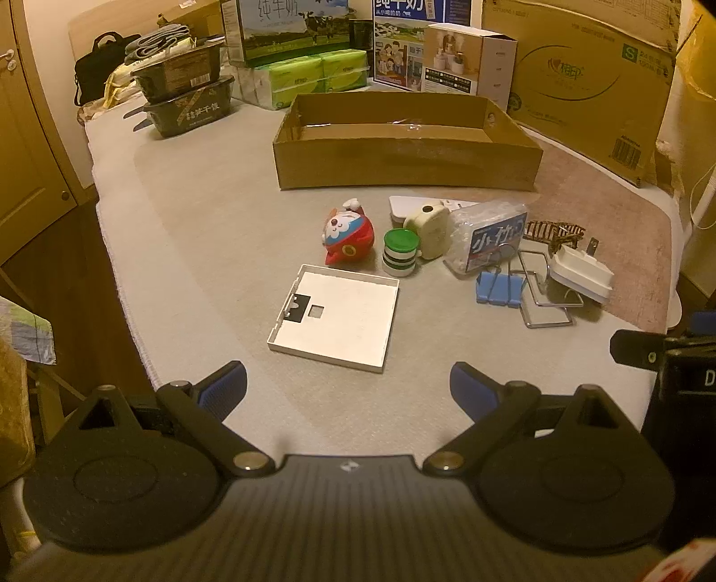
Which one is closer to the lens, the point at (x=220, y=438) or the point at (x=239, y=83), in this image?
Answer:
the point at (x=220, y=438)
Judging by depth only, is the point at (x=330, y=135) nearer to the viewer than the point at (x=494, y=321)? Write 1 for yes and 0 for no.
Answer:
0
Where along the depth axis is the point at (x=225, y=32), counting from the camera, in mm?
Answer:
about 550 mm
